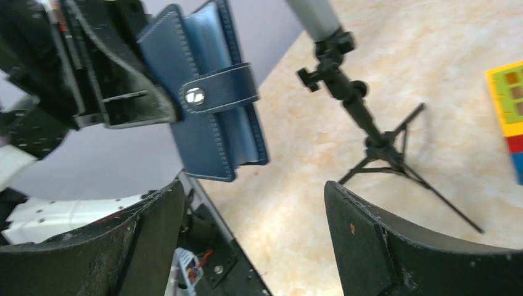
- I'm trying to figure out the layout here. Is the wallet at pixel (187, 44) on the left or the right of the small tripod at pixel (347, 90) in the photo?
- left
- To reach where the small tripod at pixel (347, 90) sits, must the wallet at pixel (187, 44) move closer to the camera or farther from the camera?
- farther
